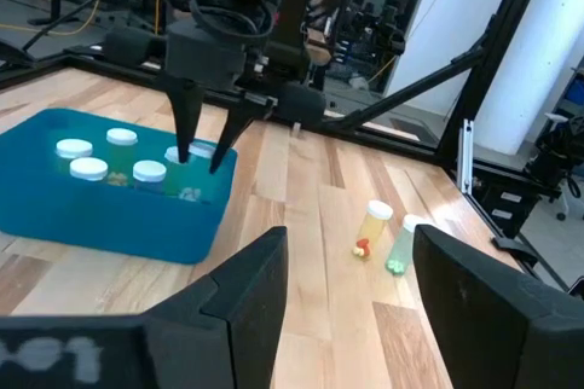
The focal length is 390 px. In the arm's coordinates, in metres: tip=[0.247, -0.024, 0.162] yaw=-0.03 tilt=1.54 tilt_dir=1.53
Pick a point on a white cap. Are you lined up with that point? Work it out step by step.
White cap: at (87, 167)
Going straight down, the gripper lands: below the image
Offset right in the image ≈ -0.173 m
Offset up in the image ≈ 0.199 m
Image right, in the arm's axes = (cos(yaw), sin(yaw)) = (cos(-0.03), sin(-0.03)) = (1.000, -0.030)
Image up, in the arm's axes = (-sin(yaw), cos(yaw)) = (0.030, 1.000)
Move = offset right × image right + offset up × image up = -0.173 × (1.000, -0.030) + 0.199 × (0.030, 1.000) = (-0.167, 0.204) m
Target = tip + move = (0.247, -0.024) + (-0.167, 0.204) = (0.080, 0.180) m
Distance to move = √((-0.167)² + 0.204²) = 0.264 m
Lined up (within 0.02 m)? 0.264 ≥ 0.02, so no
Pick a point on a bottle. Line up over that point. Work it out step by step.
Bottle: at (380, 209)
Going straight down, the gripper lands: below the image
Offset right in the image ≈ 0.089 m
Offset up in the image ≈ 0.273 m
Image right, in the arm's axes = (cos(yaw), sin(yaw)) = (cos(-0.03), sin(-0.03)) = (1.000, -0.030)
Image up, in the arm's axes = (-sin(yaw), cos(yaw)) = (0.030, 1.000)
Move = offset right × image right + offset up × image up = 0.089 × (1.000, -0.030) + 0.273 × (0.030, 1.000) = (0.097, 0.270) m
Target = tip + move = (0.247, -0.024) + (0.097, 0.270) = (0.344, 0.246) m
Distance to move = √(0.097² + 0.270²) = 0.287 m
Lined up already (within 0.02 m)? 0.287 ≥ 0.02, so no
